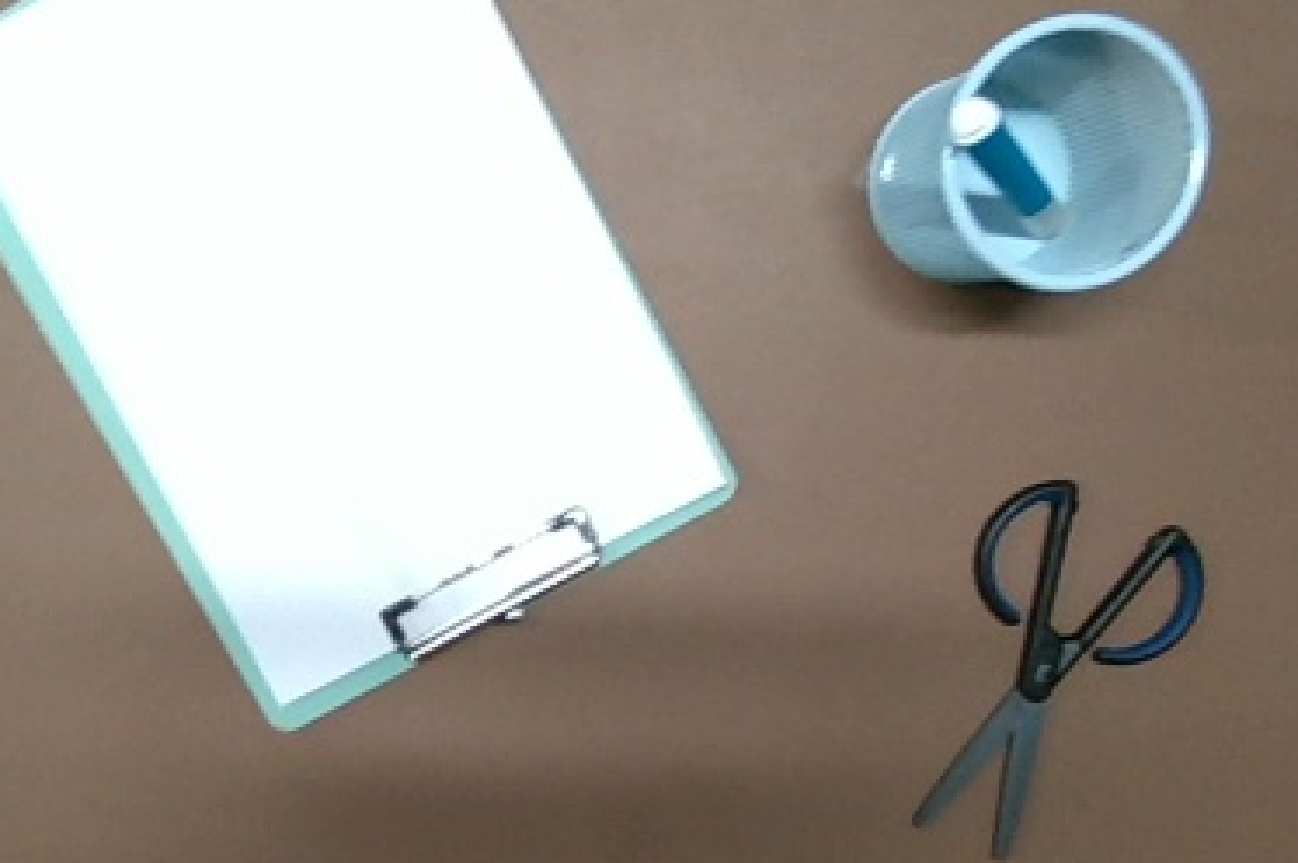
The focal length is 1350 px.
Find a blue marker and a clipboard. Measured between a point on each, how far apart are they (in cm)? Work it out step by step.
Blue marker: at (976, 123), depth ≈ 43.0 cm
Clipboard: at (259, 158), depth ≈ 53.9 cm
Difference in the image plane ≈ 25.0 cm
Depth difference = 53.9 - 43.0 = 10.9 cm
Total distance = sqrt(difference in the image plane^2 + depth difference^2) = sqrt(25.0^2 + 10.9^2) = 27.3 cm
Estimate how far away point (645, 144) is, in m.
0.539
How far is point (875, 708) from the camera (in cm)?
57.4
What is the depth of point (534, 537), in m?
0.560
